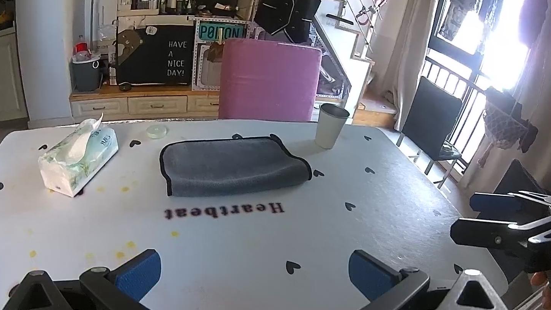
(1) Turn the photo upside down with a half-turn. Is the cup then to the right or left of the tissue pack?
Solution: left
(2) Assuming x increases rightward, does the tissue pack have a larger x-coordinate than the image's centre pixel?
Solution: no
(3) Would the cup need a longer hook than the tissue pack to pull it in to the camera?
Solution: yes
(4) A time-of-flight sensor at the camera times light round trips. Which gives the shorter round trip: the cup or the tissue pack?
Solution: the tissue pack
